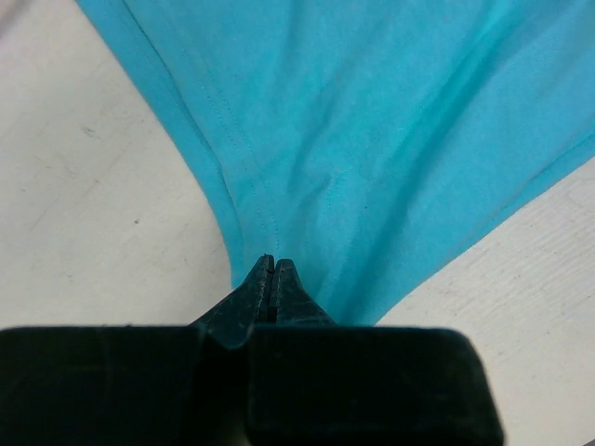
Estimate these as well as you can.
Prompt: What distance is the spot at x=488, y=369 from the camera at?
Response: 22.1 cm

Prompt: Based on this photo, what's the distance between the spot at x=215, y=173 and the spot at x=337, y=260?
Response: 8.1 cm

Prompt: What's the depth of the spot at x=215, y=173 in this frame?
Response: 19.0 cm

Prompt: I wonder if the spot at x=485, y=310 is further away from the camera than the spot at x=45, y=89. Write 1 for yes and 0 for no.
Response: 1

Prompt: In this picture, how far from the camera is the spot at x=100, y=313?
Response: 21.6 cm

Prompt: From this vantage point, how far off is the spot at x=337, y=260?
Response: 20.3 cm

Prompt: Is distance camera to the spot at x=148, y=155 smaller than 30 cm? Write 1 for yes and 0 for no.
Response: 1

Prompt: What's the 3D distance the spot at x=148, y=155 to the spot at x=485, y=310?
Response: 20.7 cm

